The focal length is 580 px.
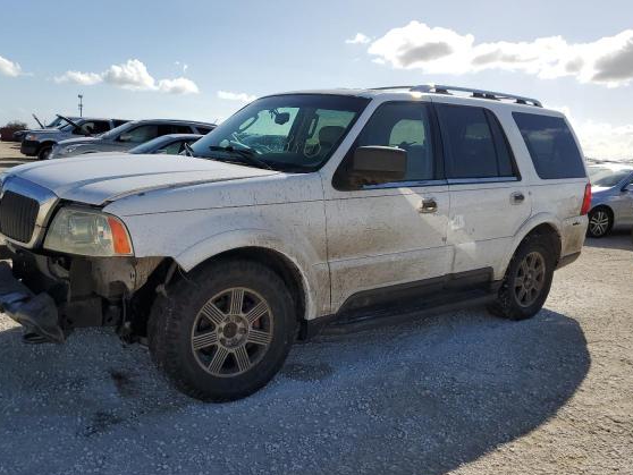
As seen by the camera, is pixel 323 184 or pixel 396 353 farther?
pixel 396 353

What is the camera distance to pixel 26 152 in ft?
63.2

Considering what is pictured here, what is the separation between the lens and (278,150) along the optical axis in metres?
4.02

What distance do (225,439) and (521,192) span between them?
334cm

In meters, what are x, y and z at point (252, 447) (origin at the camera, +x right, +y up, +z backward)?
(-0.34, -1.11, -3.05)

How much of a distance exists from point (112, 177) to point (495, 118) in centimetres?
330

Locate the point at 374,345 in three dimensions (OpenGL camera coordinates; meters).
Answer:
(0.46, -0.86, -4.61)

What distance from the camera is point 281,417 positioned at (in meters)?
3.38

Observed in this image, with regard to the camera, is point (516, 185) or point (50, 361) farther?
point (516, 185)

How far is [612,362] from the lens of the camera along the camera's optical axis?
4.65m

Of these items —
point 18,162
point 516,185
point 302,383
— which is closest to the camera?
point 302,383

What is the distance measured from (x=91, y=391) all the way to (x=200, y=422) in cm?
76

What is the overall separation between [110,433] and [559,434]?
8.39 feet

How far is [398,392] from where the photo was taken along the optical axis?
3800 millimetres

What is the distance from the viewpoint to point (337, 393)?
3.71m

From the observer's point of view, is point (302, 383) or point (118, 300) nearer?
point (118, 300)

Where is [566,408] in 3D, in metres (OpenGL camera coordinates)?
(1.62, -1.11, -3.77)

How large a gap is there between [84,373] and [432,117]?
3.10 meters

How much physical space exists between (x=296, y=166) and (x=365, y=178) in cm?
46

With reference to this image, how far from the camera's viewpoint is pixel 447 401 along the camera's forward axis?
3726 millimetres

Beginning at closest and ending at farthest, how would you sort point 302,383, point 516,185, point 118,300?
point 118,300 < point 302,383 < point 516,185

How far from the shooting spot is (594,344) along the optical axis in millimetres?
5048

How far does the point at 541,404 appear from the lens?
12.5 feet
